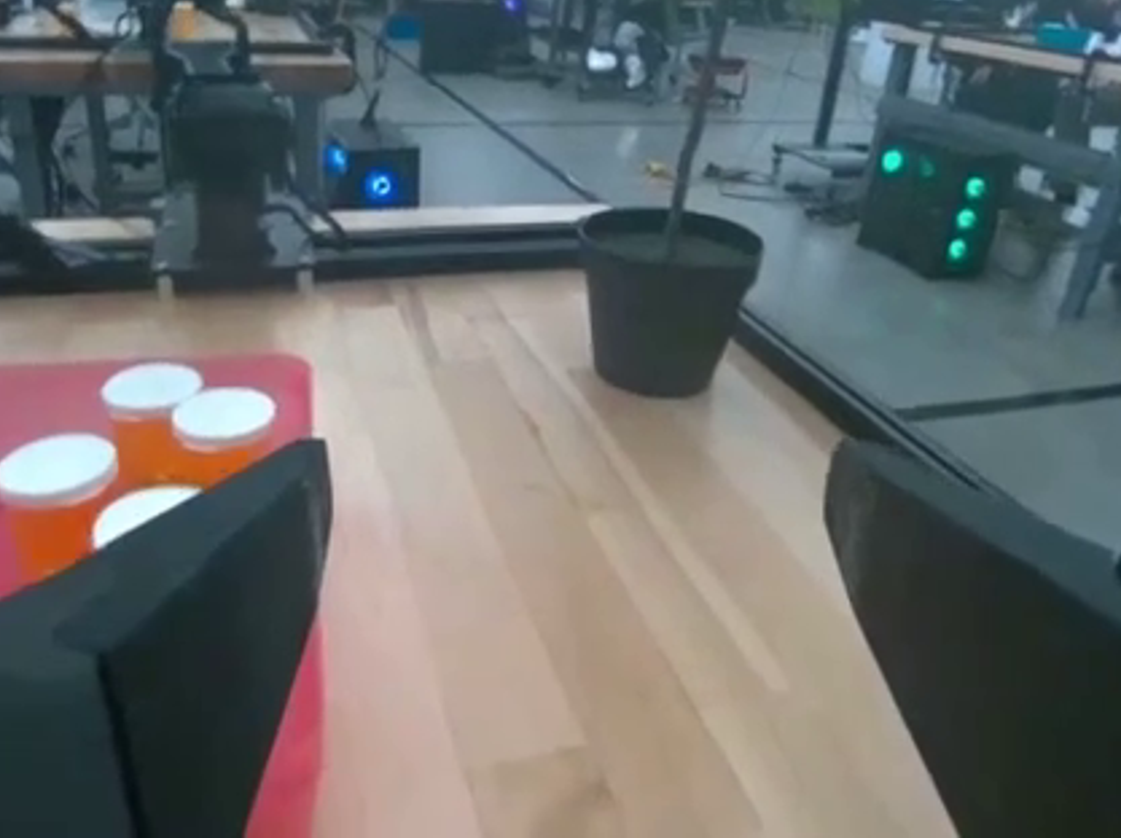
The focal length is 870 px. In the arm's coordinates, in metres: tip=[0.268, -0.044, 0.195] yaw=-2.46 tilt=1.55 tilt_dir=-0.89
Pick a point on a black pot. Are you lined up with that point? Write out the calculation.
Black pot: pixel (662, 299)
Where the gripper would land if lowered straight down: below the image
Error right in the image ≈ 0.090 m
Error up in the image ≈ 0.410 m
Image right, in the arm's axes = (cos(yaw), sin(yaw)) = (cos(-2.46), sin(-2.46)) = (-0.777, -0.630)
Image up, in the arm's axes = (-sin(yaw), cos(yaw)) = (0.630, -0.777)
Move = error right × image right + error up × image up = 0.090 × (-0.777, -0.630) + 0.410 × (0.630, -0.777) = (0.188, -0.375) m
New position = tip + move = (0.268, -0.044) + (0.188, -0.375) = (0.456, -0.419) m
Length of the move = √(0.188² + (-0.375)²) = 0.419 m
Lined up (within 0.02 m)? 0.419 ≥ 0.02, so no
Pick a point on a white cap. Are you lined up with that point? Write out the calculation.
White cap: pixel (55, 474)
Where the gripper would land if lowered straight down: below the image
Error right in the image ≈ -0.183 m
Error up in the image ≈ 0.205 m
Image right, in the arm's axes = (cos(yaw), sin(yaw)) = (cos(-2.46), sin(-2.46)) = (-0.777, -0.630)
Image up, in the arm's axes = (-sin(yaw), cos(yaw)) = (0.630, -0.777)
Move = error right × image right + error up × image up = -0.183 × (-0.777, -0.630) + 0.205 × (0.630, -0.777) = (0.271, -0.044) m
New position = tip + move = (0.268, -0.044) + (0.271, -0.044) = (0.539, -0.088) m
Length of the move = √(0.271² + (-0.044)²) = 0.275 m
Lined up (within 0.02 m)? 0.275 ≥ 0.02, so no
